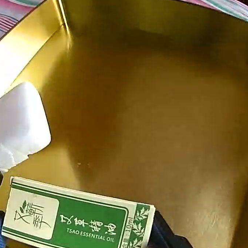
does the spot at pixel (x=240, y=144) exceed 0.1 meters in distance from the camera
Yes.
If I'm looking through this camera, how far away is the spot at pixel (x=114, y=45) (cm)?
It's roughly 25.2 centimeters from the lens.
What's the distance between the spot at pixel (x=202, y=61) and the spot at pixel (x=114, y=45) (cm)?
About 10.2 centimeters.
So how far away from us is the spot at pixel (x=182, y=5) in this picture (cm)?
I'd estimate 22.1 centimeters.
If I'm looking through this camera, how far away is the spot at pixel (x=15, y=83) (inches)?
Roughly 8.7 inches from the viewpoint.
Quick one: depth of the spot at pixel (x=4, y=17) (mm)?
The spot at pixel (x=4, y=17) sits about 318 millimeters away.
